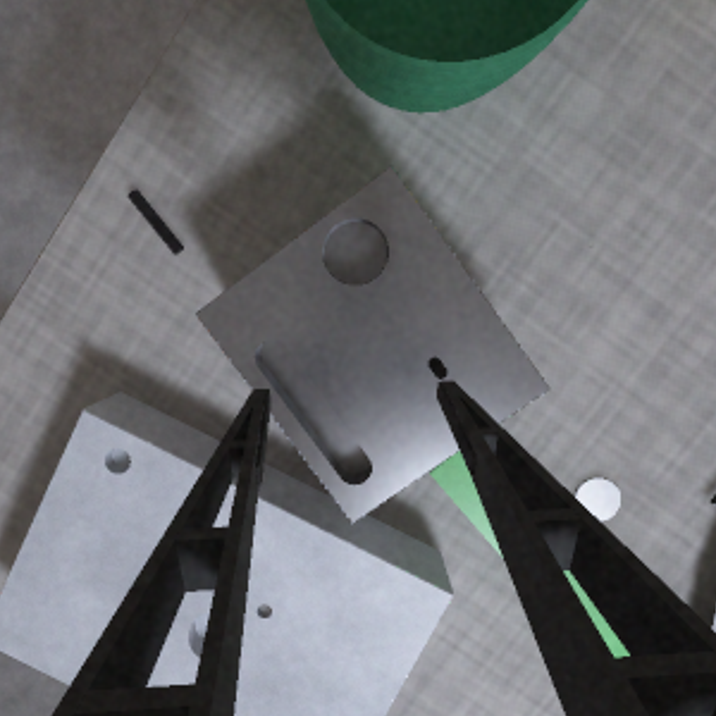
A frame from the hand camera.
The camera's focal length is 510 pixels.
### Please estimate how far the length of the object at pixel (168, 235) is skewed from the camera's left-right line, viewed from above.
Around 52°

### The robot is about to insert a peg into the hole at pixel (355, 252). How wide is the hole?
Around 25 millimetres

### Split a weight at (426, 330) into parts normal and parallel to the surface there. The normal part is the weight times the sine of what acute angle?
Around 90°

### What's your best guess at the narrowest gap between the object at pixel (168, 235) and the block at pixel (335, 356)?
Around 36 millimetres

